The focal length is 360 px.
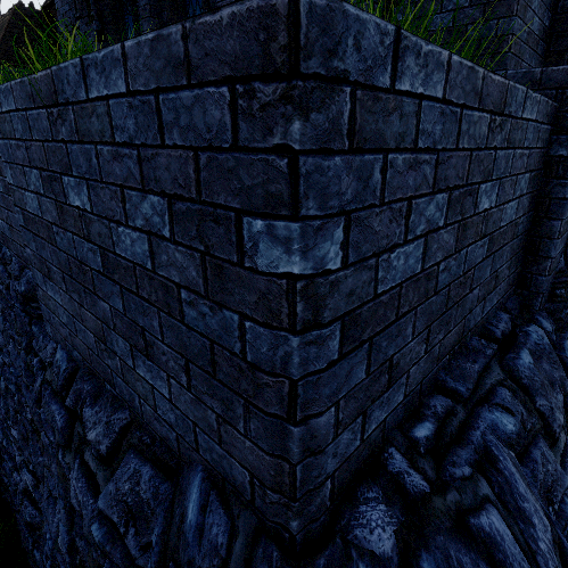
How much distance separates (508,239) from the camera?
287cm

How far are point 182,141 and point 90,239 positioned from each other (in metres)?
1.26

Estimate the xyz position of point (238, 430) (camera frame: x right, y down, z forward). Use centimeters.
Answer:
(-19, 62, 158)

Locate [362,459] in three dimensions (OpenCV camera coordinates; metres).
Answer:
(0.39, 0.85, 1.78)

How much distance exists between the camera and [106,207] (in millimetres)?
1945

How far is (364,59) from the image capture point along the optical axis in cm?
103

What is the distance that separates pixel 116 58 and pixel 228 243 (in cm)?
91

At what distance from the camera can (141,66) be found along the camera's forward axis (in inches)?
53.2

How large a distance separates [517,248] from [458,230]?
1.73 meters

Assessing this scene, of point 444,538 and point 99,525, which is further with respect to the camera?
point 99,525

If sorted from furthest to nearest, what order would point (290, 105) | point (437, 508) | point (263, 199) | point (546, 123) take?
point (546, 123), point (437, 508), point (263, 199), point (290, 105)

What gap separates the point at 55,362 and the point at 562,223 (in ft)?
16.2

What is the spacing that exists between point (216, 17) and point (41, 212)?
247 centimetres

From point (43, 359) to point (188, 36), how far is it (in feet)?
12.3

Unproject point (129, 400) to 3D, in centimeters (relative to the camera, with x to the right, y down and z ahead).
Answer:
(-103, 78, 255)

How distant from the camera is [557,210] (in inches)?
127

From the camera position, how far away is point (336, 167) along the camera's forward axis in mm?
1067

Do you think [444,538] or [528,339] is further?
[528,339]

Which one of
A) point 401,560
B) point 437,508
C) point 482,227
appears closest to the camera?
point 401,560

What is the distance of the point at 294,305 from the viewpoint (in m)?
1.17

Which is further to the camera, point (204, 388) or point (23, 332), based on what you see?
point (23, 332)

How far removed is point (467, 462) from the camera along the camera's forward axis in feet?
6.25

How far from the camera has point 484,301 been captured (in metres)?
2.79
